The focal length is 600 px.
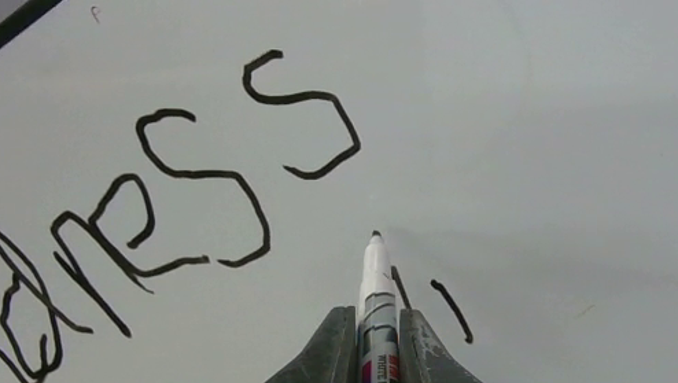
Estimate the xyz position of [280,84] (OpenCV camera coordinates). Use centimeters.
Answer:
(-1.9, -3.6, 20.6)

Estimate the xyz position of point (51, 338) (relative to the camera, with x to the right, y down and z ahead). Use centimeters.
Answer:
(-10.9, 5.6, 23.4)

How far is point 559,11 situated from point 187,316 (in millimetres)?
171

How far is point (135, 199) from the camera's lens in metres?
0.22

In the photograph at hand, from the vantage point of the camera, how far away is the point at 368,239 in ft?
0.72

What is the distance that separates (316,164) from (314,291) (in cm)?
4.9

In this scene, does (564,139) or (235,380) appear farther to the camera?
(235,380)

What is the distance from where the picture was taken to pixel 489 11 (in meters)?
0.20

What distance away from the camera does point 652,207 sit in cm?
21.1

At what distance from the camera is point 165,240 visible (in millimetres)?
222

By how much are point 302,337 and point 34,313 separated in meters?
0.10

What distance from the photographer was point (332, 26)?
20.0 cm

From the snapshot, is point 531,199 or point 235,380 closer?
point 531,199

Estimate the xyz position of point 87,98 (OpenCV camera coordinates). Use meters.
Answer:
(-0.085, -0.031, 0.211)

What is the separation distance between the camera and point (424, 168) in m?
0.21

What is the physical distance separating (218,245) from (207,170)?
2.8 cm

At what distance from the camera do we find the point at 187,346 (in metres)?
0.23

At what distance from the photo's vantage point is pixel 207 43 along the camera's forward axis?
20.4 cm

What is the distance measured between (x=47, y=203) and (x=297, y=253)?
9.1 centimetres

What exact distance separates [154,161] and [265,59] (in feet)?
0.18
